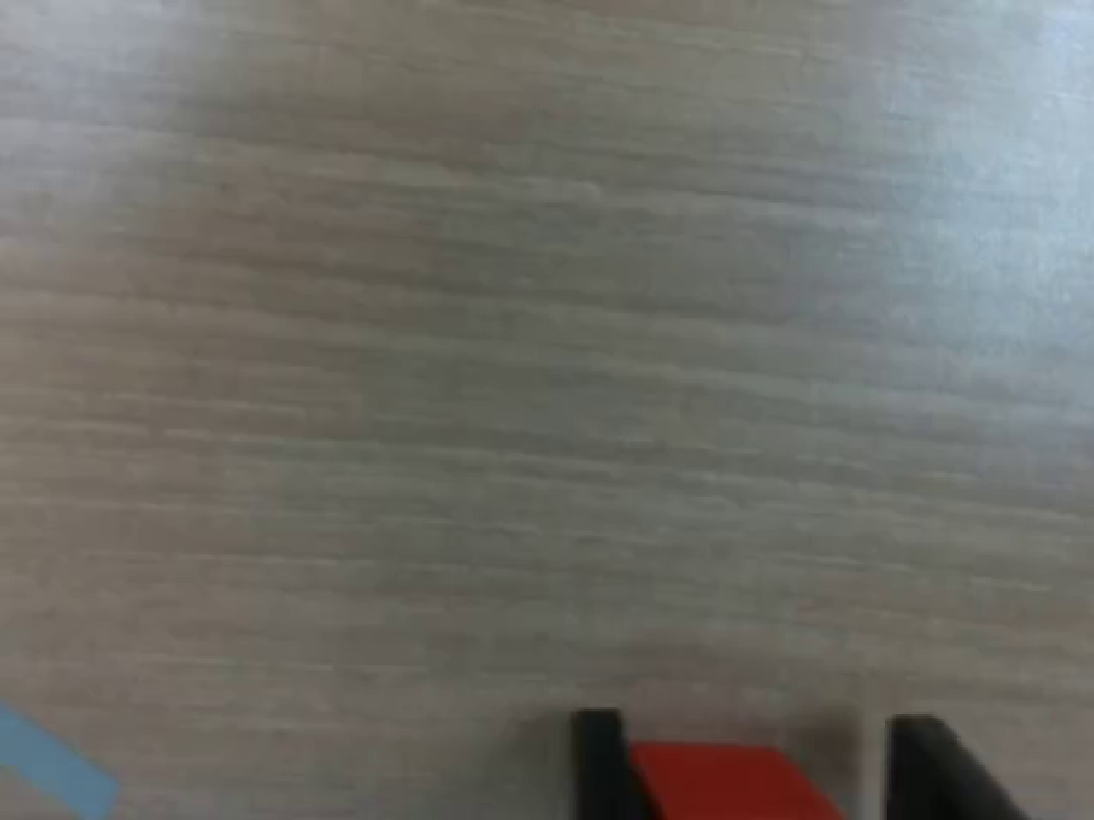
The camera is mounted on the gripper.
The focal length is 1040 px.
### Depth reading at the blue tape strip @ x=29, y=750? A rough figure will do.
6 inches

